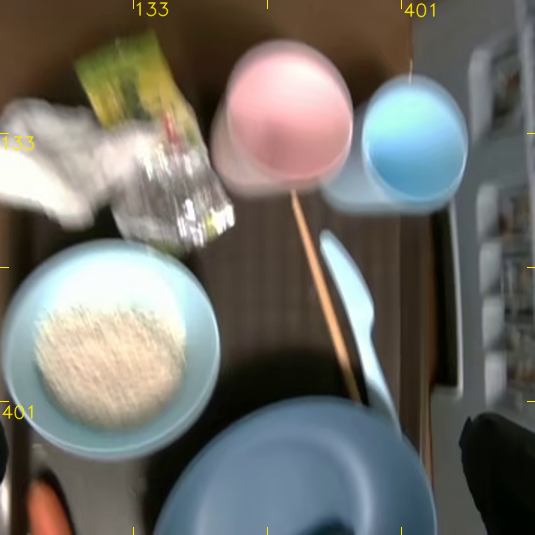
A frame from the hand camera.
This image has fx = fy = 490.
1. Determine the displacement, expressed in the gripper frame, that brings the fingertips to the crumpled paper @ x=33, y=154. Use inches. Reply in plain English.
Reaching the crumpled paper @ x=33, y=154 means the fingers travel 4.7 inches left, 0.2 inches up and 8.5 inches forward.
